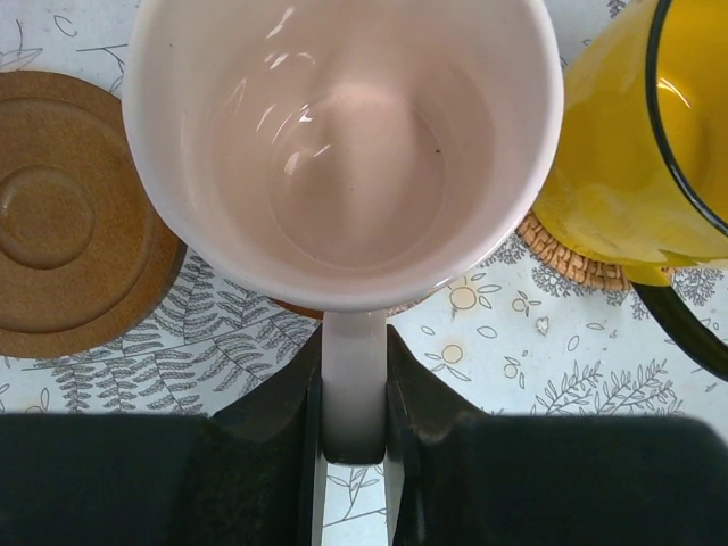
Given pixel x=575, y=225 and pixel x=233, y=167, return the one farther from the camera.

pixel x=575, y=225

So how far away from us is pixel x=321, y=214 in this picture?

13.5cm

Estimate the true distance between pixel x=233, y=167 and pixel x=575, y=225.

11.4cm

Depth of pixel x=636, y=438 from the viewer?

3.4cm

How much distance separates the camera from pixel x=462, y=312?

18.7cm

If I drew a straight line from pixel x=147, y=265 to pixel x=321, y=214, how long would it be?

8.0cm

